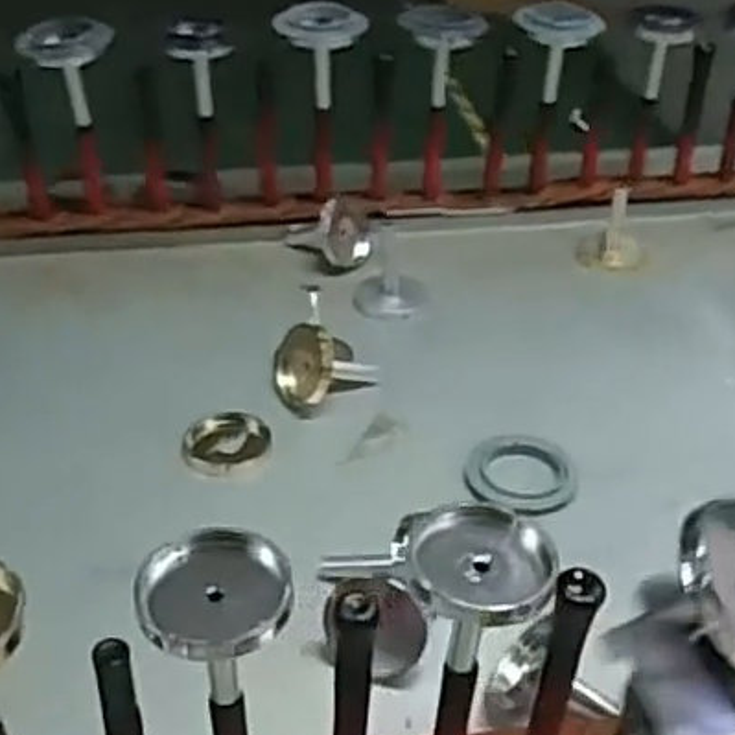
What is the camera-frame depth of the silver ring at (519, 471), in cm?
81.3
